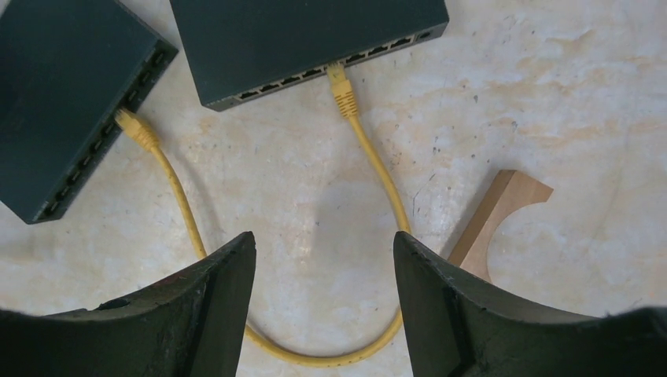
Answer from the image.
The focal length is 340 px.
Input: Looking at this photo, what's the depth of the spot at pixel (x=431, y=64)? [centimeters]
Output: I'd estimate 22.1 centimeters.
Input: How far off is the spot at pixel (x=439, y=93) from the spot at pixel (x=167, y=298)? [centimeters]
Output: Approximately 20.0 centimeters.
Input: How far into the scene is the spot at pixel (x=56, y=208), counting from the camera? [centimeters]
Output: Estimated at 24.6 centimeters.
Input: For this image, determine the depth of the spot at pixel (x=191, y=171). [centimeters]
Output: It's about 24.3 centimeters away.
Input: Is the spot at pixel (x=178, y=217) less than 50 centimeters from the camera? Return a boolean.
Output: true
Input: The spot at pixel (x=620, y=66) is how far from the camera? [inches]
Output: I'd estimate 8.2 inches.
